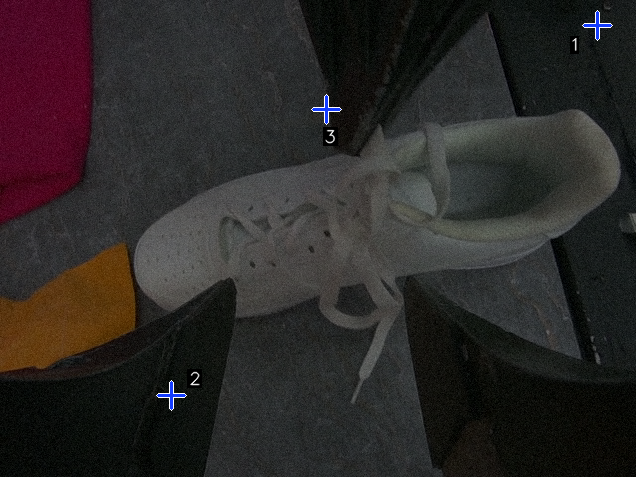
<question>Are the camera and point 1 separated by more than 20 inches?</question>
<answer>No.</answer>
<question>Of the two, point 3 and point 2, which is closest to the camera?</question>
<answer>Point 2.</answer>
